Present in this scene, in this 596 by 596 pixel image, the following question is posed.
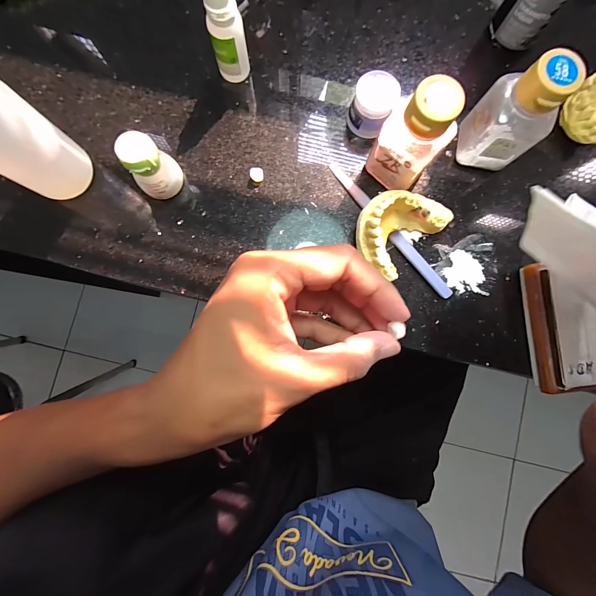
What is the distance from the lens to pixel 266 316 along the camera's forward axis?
12.0cm

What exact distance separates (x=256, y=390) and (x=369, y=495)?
328mm

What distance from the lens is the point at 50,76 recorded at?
0.741 feet

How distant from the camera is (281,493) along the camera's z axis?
32.7 cm

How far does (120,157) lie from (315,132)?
148mm

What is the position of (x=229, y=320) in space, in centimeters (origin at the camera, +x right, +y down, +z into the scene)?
(-2.9, 1.0, 11.7)

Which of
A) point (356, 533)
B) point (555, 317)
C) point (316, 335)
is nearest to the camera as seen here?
point (316, 335)

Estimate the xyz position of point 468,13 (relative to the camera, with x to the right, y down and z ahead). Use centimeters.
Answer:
(14.9, -24.8, 23.9)

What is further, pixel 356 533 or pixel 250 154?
pixel 356 533

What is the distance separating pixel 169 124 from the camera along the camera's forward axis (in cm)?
22.6

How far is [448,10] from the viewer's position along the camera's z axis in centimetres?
24.0

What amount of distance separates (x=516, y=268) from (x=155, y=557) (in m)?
0.312

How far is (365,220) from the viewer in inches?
7.83

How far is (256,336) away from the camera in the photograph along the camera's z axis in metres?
0.118

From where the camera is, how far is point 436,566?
268 mm

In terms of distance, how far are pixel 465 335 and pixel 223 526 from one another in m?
0.222

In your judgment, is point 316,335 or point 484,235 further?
point 484,235

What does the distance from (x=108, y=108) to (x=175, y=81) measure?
0.059 meters

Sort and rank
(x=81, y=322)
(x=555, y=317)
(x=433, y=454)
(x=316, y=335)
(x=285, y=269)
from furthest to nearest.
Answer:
(x=81, y=322), (x=433, y=454), (x=555, y=317), (x=316, y=335), (x=285, y=269)

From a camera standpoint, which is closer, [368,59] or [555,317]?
[555,317]

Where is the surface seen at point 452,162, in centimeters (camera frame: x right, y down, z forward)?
(13.0, -11.4, 23.0)

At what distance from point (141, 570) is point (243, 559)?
0.119 m

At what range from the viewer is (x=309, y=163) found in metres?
0.226
